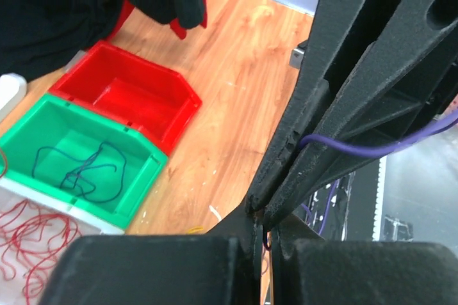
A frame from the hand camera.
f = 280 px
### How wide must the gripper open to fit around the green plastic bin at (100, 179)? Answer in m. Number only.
0.122

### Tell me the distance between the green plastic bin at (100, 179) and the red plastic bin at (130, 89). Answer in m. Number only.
0.172

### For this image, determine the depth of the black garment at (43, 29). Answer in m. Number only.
0.456

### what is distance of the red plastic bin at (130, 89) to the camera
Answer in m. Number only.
0.494

